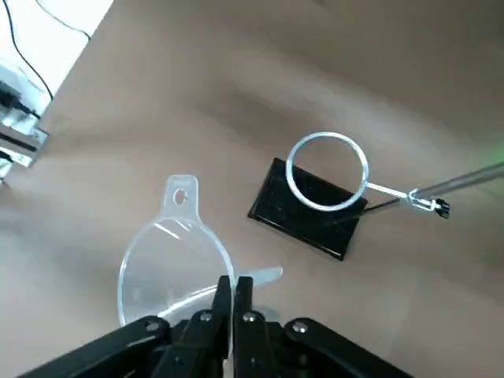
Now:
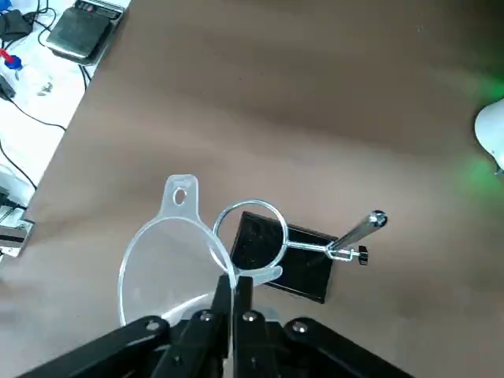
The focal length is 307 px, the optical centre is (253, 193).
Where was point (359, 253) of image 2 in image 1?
[440, 206]
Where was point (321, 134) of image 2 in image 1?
[367, 91]
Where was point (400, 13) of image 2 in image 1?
out of view
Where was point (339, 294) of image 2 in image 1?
[358, 255]
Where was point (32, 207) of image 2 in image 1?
[47, 117]
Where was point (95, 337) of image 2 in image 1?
[106, 261]
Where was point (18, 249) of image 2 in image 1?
[29, 159]
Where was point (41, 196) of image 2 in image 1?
[57, 108]
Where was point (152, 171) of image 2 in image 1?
[182, 100]
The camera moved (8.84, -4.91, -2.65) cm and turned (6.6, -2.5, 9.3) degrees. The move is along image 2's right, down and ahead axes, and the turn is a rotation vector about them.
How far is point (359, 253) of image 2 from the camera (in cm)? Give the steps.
Match in image 1: (440, 206)
Lens distortion: small
Corrected for the turn = (440, 206) rotated by (-6.6, 2.5, -9.3) degrees = (463, 210)
Disparity in x = 463 - 359 = 104 px
Pixels from centre = 463 - 253 = 210 px
Depth = (focal length · move right - pixels from centre · move ahead) / disparity = (307 · 8.84 - 210 · (-2.65)) / 104 = (2713.88 - (-556.5)) / 104 = 3270.38 / 104 = 31.4 cm
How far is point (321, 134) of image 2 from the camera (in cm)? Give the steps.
Match in image 1: (367, 91)
Lens distortion: small
Corrected for the turn = (367, 91) rotated by (-6.6, 2.5, -9.3) degrees = (363, 110)
Disparity in x = 363 - 321 = 42 px
Pixels from centre = 363 - 253 = 110 px
Depth = (focal length · move right - pixels from centre · move ahead) / disparity = (307 · 8.84 - 110 · (-2.65)) / 42 = (2713.88 - (-291.5)) / 42 = 3005.38 / 42 = 71.6 cm
